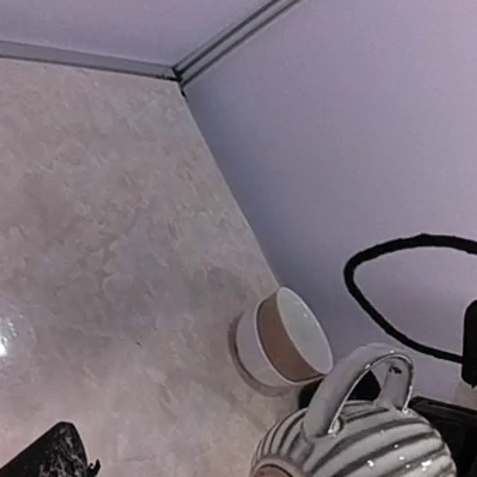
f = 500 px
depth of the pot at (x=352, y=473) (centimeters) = 17.9
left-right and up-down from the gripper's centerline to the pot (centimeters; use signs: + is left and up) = [-2.4, -8.8]
